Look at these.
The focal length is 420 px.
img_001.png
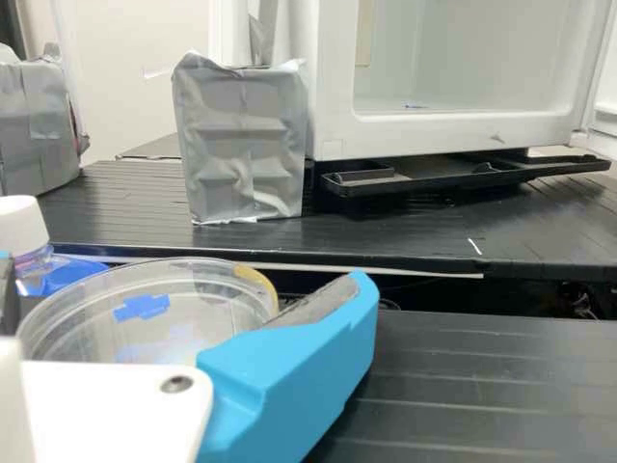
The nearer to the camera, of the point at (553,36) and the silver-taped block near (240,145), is the silver-taped block near (240,145).
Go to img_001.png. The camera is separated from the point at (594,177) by 18 inches.
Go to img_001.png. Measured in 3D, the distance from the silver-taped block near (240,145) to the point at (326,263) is 4 inches.
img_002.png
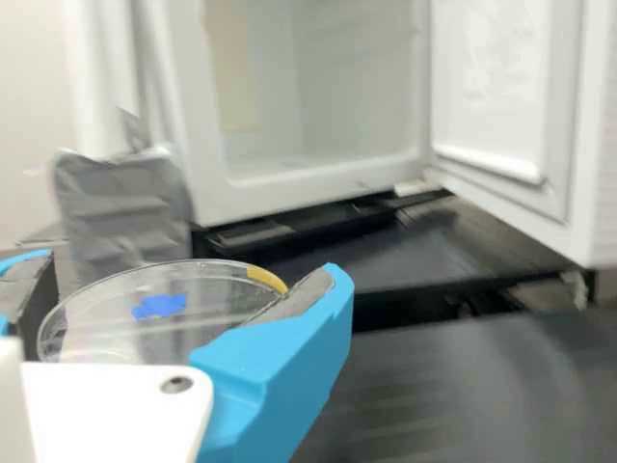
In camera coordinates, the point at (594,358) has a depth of 8 inches.
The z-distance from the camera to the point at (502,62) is 13 inches.
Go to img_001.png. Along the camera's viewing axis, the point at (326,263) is 11 inches out.
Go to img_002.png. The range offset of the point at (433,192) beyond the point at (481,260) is 7 inches.
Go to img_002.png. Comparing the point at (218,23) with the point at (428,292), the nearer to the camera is the point at (428,292).
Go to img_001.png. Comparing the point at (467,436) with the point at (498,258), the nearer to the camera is the point at (467,436).
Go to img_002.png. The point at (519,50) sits 12 inches from the camera.
